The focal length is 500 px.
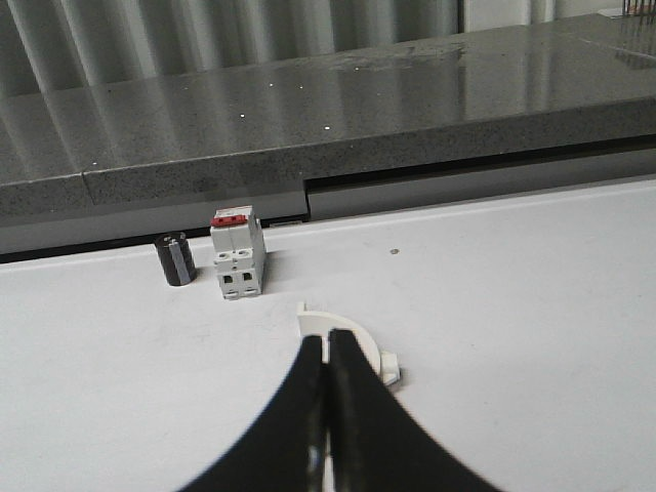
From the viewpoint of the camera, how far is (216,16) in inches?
42.25

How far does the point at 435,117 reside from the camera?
549 mm

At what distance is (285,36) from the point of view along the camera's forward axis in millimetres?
1103

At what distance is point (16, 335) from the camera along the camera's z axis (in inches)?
18.03

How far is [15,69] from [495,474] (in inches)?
49.17

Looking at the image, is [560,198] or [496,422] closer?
[496,422]

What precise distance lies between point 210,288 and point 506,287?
268 millimetres

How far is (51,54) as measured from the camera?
3.635 feet

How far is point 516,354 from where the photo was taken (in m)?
0.35

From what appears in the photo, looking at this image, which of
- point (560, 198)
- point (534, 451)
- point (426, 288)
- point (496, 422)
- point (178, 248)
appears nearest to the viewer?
point (534, 451)

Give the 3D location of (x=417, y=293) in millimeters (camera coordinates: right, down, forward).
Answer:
(80, 51, 433)

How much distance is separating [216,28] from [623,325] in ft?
3.22

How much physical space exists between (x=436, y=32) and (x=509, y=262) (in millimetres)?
787

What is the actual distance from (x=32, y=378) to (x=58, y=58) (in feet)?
3.09

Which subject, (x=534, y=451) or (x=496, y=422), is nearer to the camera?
(x=534, y=451)

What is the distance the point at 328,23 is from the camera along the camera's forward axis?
106.8cm

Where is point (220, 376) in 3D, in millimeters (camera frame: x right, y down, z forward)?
(-77, 106, 376)

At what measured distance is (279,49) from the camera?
1108 millimetres

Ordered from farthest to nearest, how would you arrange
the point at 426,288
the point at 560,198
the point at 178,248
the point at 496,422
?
the point at 560,198 > the point at 178,248 > the point at 426,288 > the point at 496,422

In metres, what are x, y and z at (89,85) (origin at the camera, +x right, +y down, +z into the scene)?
(-0.516, -0.326, 1.118)

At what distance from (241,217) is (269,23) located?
75.6cm

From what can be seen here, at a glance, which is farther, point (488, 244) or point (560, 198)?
point (560, 198)

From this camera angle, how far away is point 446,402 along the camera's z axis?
326 mm
